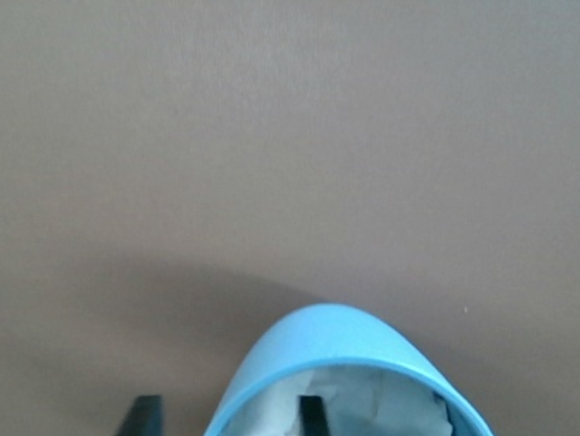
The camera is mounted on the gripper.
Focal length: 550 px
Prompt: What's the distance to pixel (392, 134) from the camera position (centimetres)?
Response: approximately 23.0 centimetres

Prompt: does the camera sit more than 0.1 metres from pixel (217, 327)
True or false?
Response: true

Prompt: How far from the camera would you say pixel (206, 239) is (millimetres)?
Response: approximately 235 millimetres

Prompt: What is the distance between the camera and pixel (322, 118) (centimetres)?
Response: approximately 23.0 centimetres

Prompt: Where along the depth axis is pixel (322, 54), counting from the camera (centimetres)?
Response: approximately 22.8 centimetres

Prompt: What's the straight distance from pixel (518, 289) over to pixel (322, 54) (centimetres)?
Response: approximately 12.8 centimetres

